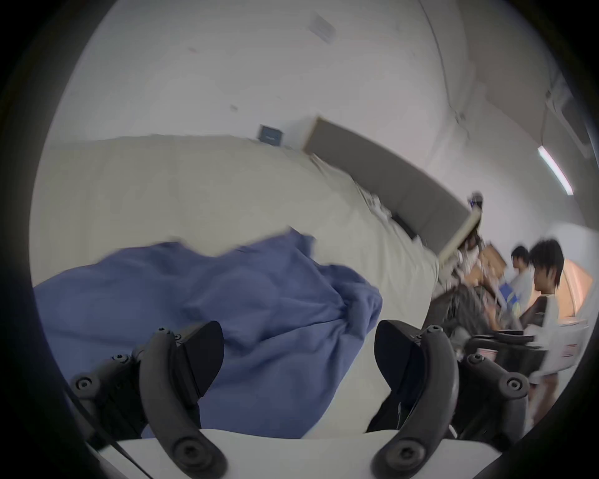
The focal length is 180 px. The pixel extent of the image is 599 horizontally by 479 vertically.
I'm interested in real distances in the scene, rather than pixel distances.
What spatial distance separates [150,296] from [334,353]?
26.1 cm

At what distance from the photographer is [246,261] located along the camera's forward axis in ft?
0.937

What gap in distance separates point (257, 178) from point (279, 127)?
74.1 centimetres

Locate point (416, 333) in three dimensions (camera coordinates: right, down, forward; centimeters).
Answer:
(5.4, 4.4, 6.4)

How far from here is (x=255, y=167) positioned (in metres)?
0.636

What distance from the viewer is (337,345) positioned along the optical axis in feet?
0.741

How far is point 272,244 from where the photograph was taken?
0.345 m

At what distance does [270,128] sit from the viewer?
3.334ft

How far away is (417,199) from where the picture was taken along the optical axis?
30.46 inches

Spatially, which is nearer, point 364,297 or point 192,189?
point 364,297

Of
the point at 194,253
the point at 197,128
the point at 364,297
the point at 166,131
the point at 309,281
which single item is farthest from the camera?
the point at 197,128

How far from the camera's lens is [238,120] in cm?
85.8

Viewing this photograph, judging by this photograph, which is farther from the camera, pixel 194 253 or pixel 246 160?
pixel 246 160

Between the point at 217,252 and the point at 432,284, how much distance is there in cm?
74.1

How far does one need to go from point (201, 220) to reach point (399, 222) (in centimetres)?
88.4

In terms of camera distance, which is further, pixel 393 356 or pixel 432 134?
pixel 432 134

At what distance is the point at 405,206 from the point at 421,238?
0.617 feet

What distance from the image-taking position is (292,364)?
0.186 m

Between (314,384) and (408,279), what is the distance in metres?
0.476

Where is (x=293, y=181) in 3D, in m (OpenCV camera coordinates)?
(-0.026, -0.238, 0.688)

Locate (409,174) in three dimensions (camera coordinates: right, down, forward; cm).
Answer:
(59.0, -35.3, 79.3)

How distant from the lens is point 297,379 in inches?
6.87

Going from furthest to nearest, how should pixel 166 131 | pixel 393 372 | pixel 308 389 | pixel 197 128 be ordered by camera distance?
pixel 197 128 → pixel 166 131 → pixel 308 389 → pixel 393 372
